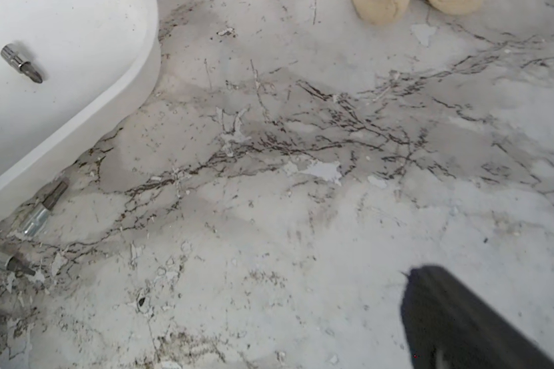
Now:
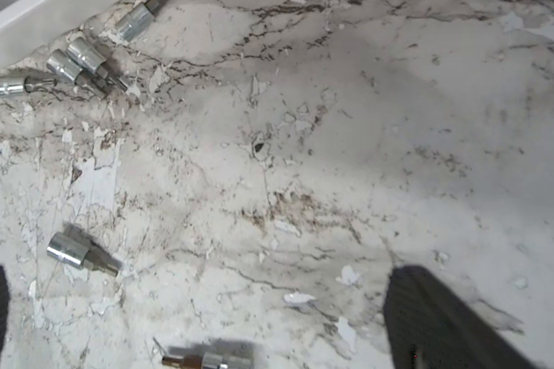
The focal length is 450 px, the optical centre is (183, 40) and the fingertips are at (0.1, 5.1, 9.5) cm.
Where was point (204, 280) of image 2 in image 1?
out of view
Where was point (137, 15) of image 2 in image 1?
[37, 213]
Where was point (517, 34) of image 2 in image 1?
[295, 176]
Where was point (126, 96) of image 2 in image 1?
[33, 284]
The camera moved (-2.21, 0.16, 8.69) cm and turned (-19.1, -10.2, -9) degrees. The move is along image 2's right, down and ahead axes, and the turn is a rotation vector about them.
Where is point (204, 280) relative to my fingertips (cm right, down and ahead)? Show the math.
Same point in image 1: out of view, so can't triangulate
Depth: about 19.5 cm
Right of the camera: about 0.9 cm
Down from the camera: about 9.7 cm
From the fingertips = (right, down, depth) - fingertips = (0.9, 9.7, 19.5) - (0.1, 5.1, 9.5) = (0.8, 4.6, 10.0) cm
Between the fingers? no
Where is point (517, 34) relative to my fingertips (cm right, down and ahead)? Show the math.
Same point in image 1: (295, 176)
Lens distortion: small
Without the rotation = (295, 176) rotated by (19.1, 10.2, 9) degrees = (366, 48)
Shift in x = 366 - 517 = -151 px
Pixels from centre = 366 - 183 = 183 px
Depth = (focal length * move right - pixels from centre * move ahead) / shift = (450 * (-2.21) - 183 * 8.69) / (-151) = (-994.5 - 1590.27) / (-151) = -2584.77 / (-151) = 17.1 cm
Right of the camera = (x - centre x) * depth / focal length = (517 - 183) * 17.1 / 450 = 12.7 cm
Down from the camera = (y - centre y) * depth / focal length = (34 - 40) * 17.1 / 450 = -0.2 cm
From the fingertips = (right, down, depth) - fingertips = (12.7, -0.2, 17.1) - (0.1, 5.1, 9.5) = (12.6, -5.3, 7.6) cm
Between the fingers? no
